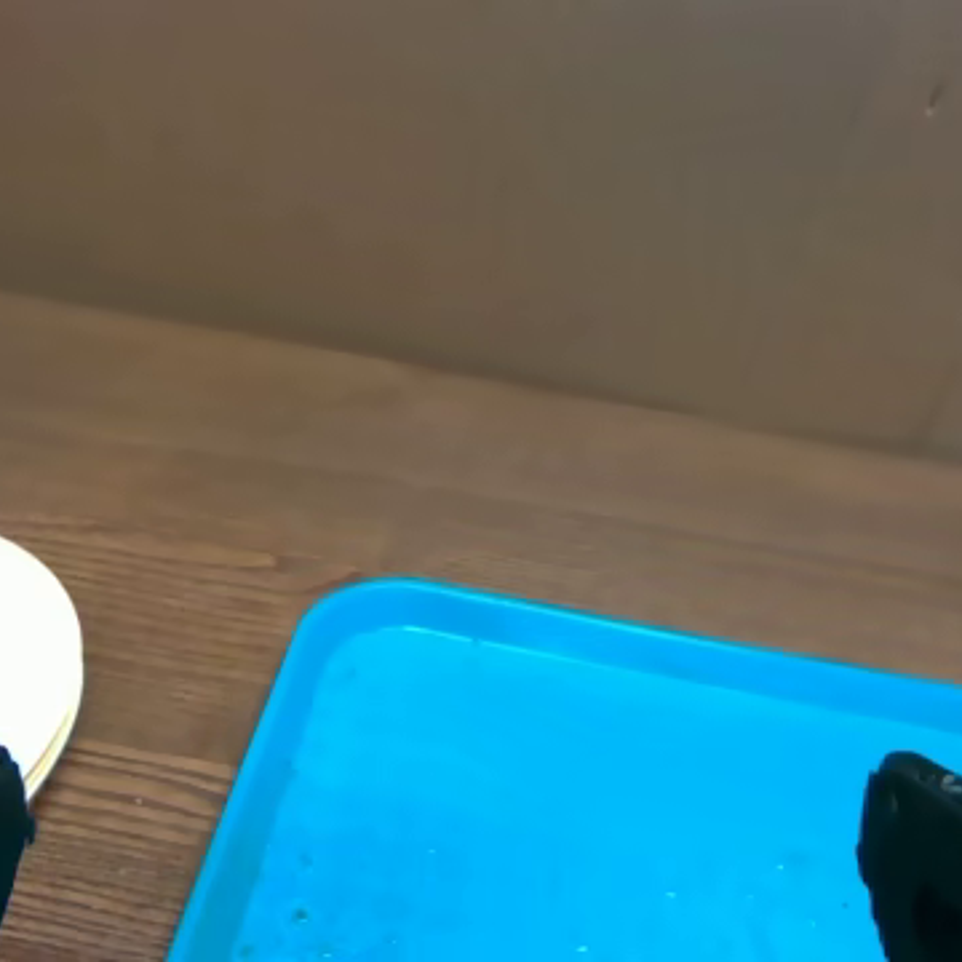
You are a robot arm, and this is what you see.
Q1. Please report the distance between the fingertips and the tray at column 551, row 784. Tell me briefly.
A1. Something like 225mm.

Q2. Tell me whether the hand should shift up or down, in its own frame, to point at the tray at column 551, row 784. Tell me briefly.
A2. It's down.

